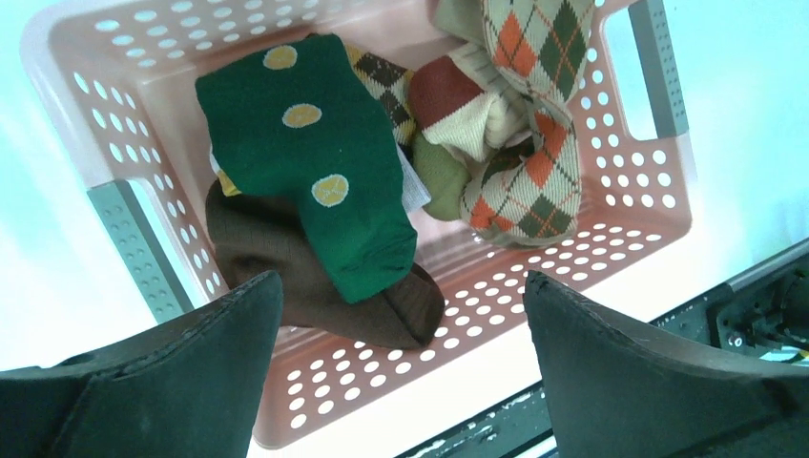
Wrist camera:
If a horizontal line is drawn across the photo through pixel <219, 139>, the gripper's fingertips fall below it.
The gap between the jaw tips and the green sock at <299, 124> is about 0.093 m.
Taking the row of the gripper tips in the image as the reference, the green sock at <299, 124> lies above it.
